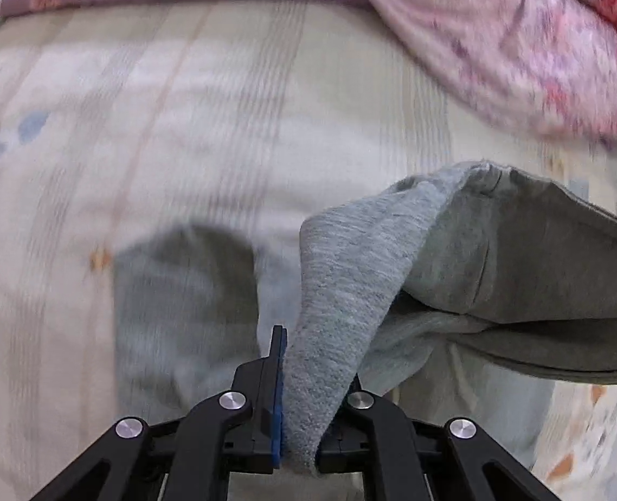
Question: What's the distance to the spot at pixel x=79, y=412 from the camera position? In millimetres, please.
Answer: About 216 millimetres

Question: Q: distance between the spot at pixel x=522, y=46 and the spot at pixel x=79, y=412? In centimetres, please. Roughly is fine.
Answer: About 72 centimetres

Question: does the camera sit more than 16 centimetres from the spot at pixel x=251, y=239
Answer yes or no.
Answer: Yes

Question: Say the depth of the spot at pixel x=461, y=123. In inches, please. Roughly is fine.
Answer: About 15 inches

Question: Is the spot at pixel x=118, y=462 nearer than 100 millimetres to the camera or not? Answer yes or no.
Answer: Yes

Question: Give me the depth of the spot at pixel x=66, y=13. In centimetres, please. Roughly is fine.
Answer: About 35 centimetres

